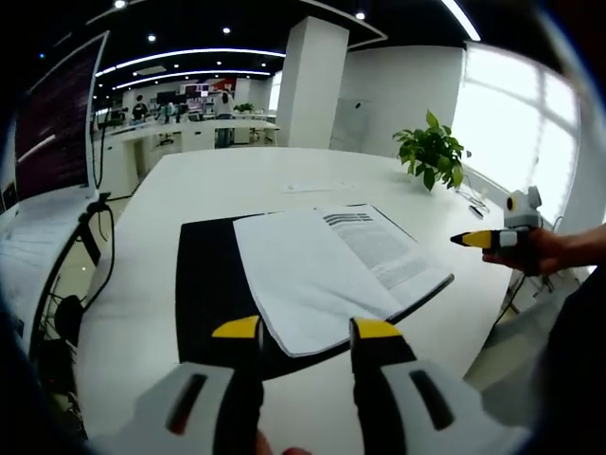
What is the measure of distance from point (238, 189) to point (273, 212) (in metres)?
0.160

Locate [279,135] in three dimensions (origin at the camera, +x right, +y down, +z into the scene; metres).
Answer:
(-0.404, -1.451, 2.883)

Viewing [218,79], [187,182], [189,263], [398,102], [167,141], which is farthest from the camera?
[218,79]

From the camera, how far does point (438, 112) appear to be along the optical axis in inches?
71.68

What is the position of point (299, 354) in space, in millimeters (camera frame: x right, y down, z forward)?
(-7, 142, 193)

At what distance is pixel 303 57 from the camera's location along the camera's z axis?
201.6cm

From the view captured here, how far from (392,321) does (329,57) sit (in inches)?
127.50

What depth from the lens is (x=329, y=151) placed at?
1186 millimetres

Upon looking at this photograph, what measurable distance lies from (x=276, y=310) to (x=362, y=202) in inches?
16.78

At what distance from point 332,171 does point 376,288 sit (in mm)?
609

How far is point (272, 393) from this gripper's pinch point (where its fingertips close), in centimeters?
12.3

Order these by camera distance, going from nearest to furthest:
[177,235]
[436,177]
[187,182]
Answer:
[177,235] → [187,182] → [436,177]

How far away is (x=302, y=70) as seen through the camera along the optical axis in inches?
84.23

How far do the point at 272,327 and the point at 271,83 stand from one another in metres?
8.052

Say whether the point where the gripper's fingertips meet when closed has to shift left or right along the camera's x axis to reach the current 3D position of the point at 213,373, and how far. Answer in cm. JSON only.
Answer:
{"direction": "left", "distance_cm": 3.8}

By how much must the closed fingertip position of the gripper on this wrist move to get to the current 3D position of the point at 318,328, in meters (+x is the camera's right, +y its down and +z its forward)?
(0.012, 0.065, 0.107)

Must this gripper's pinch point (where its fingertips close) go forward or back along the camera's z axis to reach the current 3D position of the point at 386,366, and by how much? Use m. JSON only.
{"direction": "back", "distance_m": 0.056}

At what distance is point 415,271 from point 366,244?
110mm

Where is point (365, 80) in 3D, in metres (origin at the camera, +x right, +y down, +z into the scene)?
(1.033, -2.562, 2.665)

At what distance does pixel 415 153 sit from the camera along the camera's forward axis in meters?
0.771

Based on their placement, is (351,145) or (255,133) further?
(255,133)

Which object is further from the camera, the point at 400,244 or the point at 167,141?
the point at 167,141

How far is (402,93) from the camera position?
2172 mm

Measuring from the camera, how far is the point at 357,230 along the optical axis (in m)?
0.415

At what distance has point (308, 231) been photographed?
0.392 m

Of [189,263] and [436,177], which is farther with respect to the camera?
[436,177]

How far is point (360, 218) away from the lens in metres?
0.465
